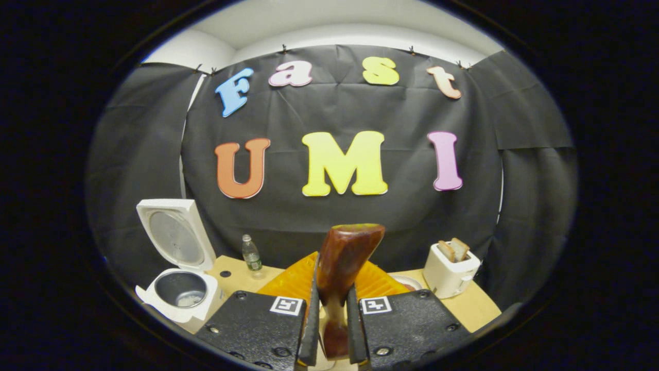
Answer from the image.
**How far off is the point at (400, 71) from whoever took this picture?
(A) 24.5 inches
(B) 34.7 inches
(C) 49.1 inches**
A

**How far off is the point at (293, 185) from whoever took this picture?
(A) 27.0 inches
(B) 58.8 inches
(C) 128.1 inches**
A

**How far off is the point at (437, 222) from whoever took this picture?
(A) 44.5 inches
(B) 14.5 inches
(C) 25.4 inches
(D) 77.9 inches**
C

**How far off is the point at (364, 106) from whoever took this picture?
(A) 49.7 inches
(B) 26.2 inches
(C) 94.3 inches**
B

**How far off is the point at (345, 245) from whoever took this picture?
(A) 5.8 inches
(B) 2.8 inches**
B

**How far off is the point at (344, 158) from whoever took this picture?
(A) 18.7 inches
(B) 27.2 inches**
B

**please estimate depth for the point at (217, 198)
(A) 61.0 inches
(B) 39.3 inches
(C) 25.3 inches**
C

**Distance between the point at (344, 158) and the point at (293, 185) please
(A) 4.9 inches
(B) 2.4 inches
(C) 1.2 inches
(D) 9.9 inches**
D

